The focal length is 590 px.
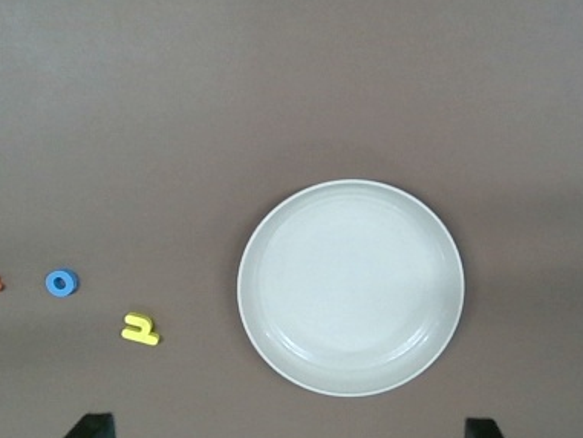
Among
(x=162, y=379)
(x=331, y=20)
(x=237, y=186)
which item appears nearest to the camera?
(x=331, y=20)

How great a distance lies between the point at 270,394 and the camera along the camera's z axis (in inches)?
22.30

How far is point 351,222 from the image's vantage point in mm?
523

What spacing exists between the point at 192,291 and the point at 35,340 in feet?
0.515

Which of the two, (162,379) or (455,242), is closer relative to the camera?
(455,242)

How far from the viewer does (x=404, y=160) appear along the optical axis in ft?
1.682

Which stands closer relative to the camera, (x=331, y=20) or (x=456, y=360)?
(x=331, y=20)

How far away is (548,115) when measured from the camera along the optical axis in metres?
0.496

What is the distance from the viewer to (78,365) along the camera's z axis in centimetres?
57.3

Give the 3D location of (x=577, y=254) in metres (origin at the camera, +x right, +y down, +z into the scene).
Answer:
(0.260, 0.033, 0.518)

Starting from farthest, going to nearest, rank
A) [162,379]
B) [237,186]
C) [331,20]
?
[162,379] > [237,186] > [331,20]

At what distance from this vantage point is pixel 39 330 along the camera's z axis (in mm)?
568

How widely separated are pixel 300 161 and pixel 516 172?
19.0 cm

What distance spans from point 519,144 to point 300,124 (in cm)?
19.2

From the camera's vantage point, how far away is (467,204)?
0.516m

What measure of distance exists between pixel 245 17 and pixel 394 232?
8.78 inches

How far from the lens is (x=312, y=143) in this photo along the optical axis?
1.691 feet

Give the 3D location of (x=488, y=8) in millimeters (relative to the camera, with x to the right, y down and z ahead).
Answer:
(165, -176, 483)

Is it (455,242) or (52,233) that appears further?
(52,233)

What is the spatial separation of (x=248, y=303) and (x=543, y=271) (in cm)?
26.9

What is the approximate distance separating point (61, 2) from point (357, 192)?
295 mm

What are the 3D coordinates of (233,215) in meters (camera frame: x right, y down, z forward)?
(-0.051, -0.004, 0.533)

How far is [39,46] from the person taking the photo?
515 millimetres
